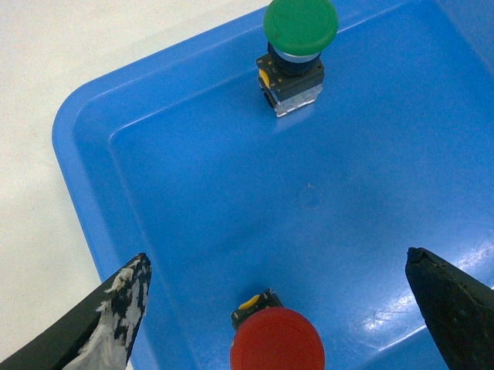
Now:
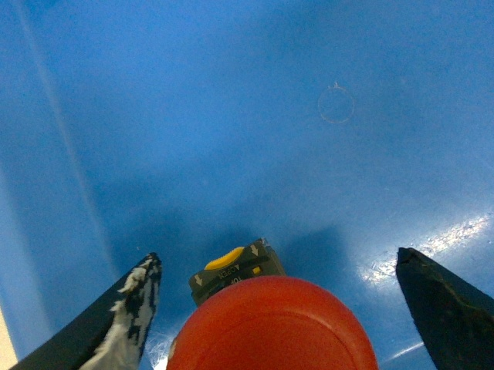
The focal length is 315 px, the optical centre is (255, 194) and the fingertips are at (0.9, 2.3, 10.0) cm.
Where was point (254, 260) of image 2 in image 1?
[265, 301]
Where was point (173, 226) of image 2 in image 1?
[215, 283]
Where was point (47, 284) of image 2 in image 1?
[152, 338]
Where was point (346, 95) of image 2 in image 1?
[316, 191]
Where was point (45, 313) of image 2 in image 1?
[155, 359]
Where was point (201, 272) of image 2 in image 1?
[237, 310]
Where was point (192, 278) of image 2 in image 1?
[232, 314]
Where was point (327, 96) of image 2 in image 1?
[304, 193]
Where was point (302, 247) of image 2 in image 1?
[297, 296]
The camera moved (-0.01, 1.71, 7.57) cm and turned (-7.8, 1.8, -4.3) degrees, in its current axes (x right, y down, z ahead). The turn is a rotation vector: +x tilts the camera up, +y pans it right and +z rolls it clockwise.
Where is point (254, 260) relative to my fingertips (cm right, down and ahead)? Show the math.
Match in image 1: (265, 301)
Lens distortion: small
With the camera's turn undone = (265, 301) rotated by (7.8, -1.8, 4.3) degrees = (249, 255)
Shift in x = 249 - 254 = -5 px, too small to triangulate
Estimated depth ≈ 11.1 cm
Right of the camera = (x - centre x) × depth / focal length = (254 - 255) × 11.1 / 315 = 0.0 cm
Down from the camera = (y - centre y) × depth / focal length = (260 - 194) × 11.1 / 315 = 2.3 cm
Offset = (right, down, depth) - fingertips = (0.0, 2.3, 11.1) - (0.9, 2.3, 10.0) = (-0.9, 0.0, 1.1) cm
Is that point where the fingertips would close? maybe
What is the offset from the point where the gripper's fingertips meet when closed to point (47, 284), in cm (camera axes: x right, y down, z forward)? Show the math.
Match in image 1: (152, 338)
Lens distortion: small
With the camera's turn undone = (152, 338) rotated by (7.8, -1.8, 4.3) degrees = (138, 282)
Shift in x = 138 - 47 = 91 px
Pixels from centre = 138 - 255 = -117 px
Depth = (focal length × move right - pixels from centre × move ahead) / shift = (315 × (-0.01) - (-117) × 7.57) / 91 = (-3.15 - (-885.69)) / 91 = 882.54 / 91 = 9.7 cm
Right of the camera = (x - centre x) × depth / focal length = (47 - 255) × 9.7 / 315 = -6.4 cm
Down from the camera = (y - centre y) × depth / focal length = (284 - 194) × 9.7 / 315 = 2.8 cm
Offset = (right, down, depth) - fingertips = (-6.4, 2.8, 9.7) - (0.9, 2.3, 10.0) = (-7.3, 0.5, -0.3) cm
Is that point where the fingertips would close? no
